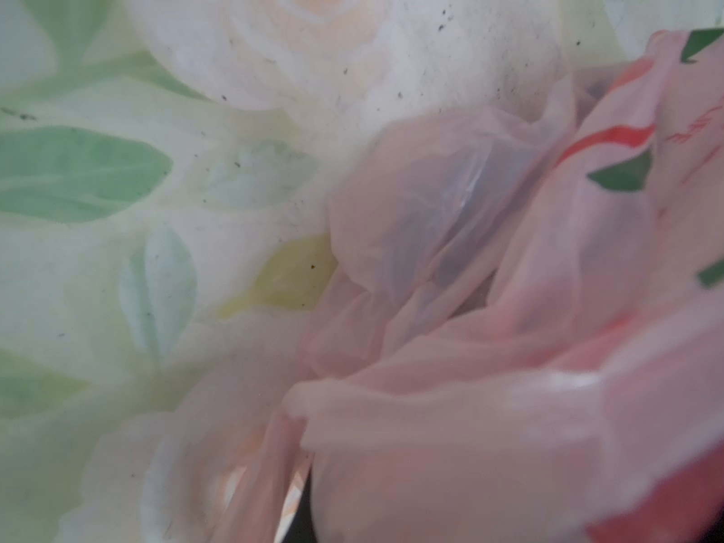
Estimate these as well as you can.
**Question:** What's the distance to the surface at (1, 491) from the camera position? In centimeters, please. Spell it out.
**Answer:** Seven centimetres.

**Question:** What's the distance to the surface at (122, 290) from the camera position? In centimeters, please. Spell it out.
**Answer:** Eight centimetres.

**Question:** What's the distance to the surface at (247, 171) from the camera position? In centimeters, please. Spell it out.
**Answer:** Ten centimetres.

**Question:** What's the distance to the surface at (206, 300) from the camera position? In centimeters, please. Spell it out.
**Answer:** Nine centimetres.

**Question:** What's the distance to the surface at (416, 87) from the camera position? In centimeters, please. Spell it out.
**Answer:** Thirteen centimetres.

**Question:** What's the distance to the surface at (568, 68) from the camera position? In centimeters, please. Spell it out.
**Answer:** Eighteen centimetres.

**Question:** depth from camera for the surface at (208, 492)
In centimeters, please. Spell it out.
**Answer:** Ten centimetres.

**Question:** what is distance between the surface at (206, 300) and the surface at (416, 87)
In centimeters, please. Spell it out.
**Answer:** Eleven centimetres.

